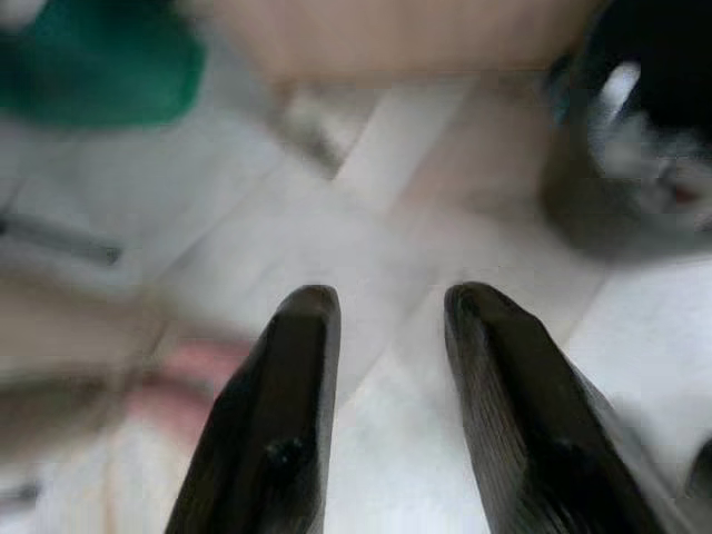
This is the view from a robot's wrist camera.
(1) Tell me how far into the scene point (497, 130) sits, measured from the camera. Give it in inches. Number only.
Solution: 30.7
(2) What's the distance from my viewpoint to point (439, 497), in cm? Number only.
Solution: 62.7
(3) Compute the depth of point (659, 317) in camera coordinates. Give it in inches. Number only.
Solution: 24.7
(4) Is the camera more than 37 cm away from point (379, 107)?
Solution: yep
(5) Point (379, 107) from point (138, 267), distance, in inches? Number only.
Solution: 20.6
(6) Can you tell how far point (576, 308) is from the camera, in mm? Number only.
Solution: 653
